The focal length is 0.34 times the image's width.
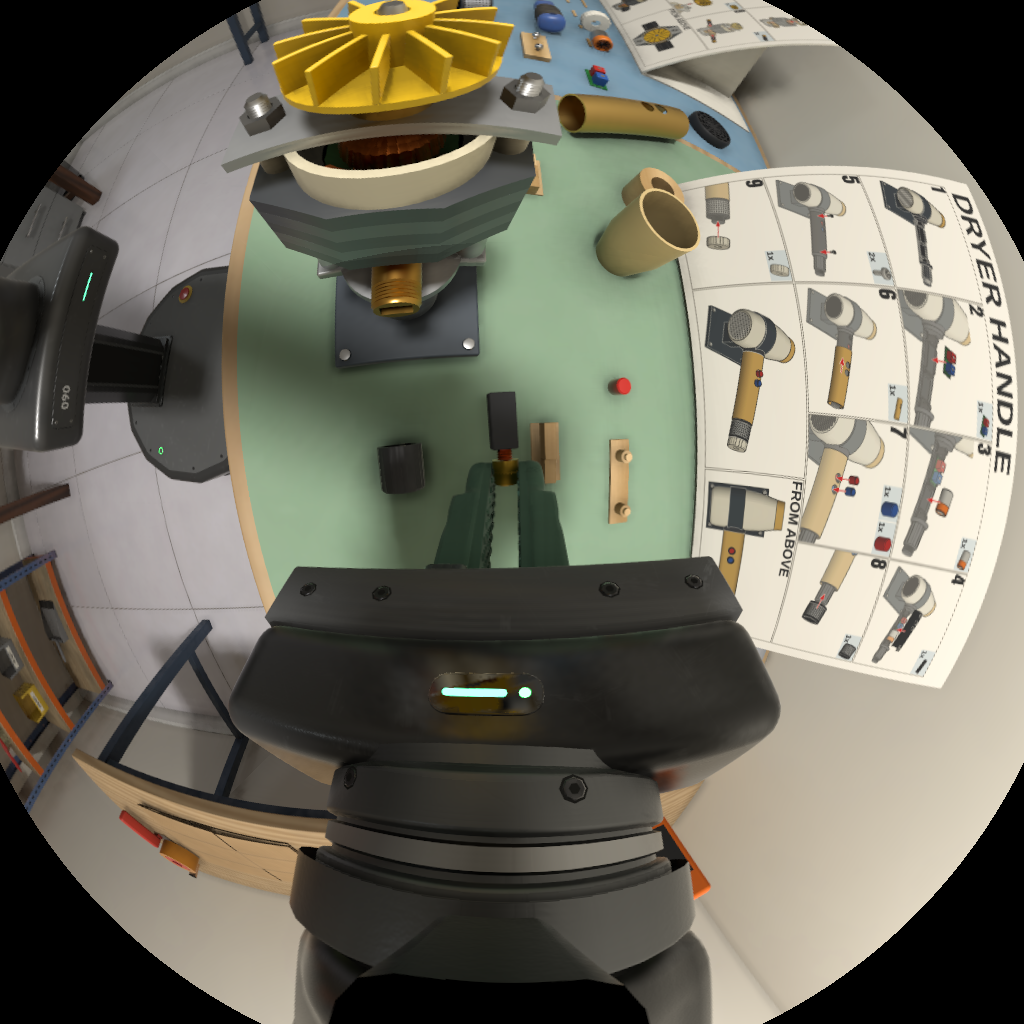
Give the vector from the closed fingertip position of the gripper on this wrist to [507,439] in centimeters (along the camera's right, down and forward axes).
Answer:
(0.1, -1.7, -1.2)

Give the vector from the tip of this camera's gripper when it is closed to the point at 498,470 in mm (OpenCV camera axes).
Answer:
(-3, -3, -10)

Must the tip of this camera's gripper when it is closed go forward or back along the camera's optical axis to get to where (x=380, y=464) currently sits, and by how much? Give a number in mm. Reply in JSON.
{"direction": "forward", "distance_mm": 23}

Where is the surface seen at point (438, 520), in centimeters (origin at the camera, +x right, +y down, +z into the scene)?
(-4.9, 0.6, 22.3)

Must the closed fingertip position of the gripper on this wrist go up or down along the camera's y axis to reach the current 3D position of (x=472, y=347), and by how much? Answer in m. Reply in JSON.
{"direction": "up", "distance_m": 0.085}

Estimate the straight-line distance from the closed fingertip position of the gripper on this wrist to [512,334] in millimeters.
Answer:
109

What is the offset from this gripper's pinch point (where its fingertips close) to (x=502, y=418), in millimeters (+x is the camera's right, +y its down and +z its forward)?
(-2, -26, -15)

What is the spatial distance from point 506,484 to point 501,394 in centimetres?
4.0

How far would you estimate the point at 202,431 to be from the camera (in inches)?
22.04

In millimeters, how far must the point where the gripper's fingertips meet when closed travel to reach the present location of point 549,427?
69

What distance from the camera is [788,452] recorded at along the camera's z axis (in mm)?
199

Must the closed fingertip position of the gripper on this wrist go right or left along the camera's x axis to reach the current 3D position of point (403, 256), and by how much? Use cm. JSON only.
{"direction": "left", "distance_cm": 3.2}

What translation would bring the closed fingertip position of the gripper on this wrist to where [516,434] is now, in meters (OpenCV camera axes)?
(0.005, -0.020, -0.012)

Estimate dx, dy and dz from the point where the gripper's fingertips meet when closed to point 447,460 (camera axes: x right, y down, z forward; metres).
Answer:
(-0.039, -0.018, 0.052)

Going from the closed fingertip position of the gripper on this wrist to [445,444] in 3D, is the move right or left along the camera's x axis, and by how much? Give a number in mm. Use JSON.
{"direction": "left", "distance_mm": 40}

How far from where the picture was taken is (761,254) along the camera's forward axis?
159 mm

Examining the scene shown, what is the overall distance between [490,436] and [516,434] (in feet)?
0.039

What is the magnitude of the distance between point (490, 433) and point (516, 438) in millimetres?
12

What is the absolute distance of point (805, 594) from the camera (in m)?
0.206

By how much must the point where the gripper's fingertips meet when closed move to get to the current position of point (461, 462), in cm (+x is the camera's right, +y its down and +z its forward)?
(-3.0, -1.7, 5.5)
